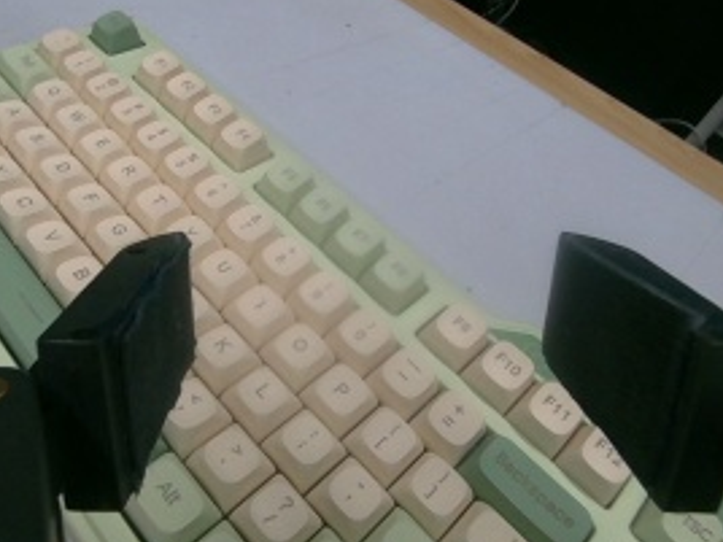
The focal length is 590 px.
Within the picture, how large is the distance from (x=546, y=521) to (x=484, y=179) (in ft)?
0.65

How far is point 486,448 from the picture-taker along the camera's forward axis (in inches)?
6.75

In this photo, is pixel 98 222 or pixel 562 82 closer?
pixel 98 222

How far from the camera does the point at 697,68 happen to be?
1.46 m

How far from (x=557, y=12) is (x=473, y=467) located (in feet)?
5.87

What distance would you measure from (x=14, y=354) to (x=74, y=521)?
54mm

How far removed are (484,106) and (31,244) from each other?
0.930 feet

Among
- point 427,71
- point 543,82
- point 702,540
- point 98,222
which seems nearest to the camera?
point 702,540

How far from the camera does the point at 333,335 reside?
187 mm

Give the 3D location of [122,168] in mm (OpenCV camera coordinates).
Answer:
(-89, -38, 211)

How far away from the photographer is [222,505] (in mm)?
150

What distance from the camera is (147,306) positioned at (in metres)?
0.08

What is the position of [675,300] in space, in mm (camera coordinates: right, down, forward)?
(41, 4, 79)

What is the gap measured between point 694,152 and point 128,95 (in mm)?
395

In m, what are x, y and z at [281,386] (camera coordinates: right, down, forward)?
(-0.024, 0.034, 0.172)

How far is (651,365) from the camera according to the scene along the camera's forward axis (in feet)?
0.27

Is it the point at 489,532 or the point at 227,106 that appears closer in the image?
the point at 489,532

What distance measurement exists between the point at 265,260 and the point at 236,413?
0.05 metres

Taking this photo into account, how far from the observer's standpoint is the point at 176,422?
0.512ft

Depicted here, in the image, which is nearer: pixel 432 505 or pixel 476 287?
pixel 432 505

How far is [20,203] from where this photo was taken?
0.19m

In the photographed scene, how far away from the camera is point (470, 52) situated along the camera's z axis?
423 millimetres

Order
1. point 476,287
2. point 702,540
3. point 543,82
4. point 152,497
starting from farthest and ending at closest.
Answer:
1. point 543,82
2. point 476,287
3. point 702,540
4. point 152,497
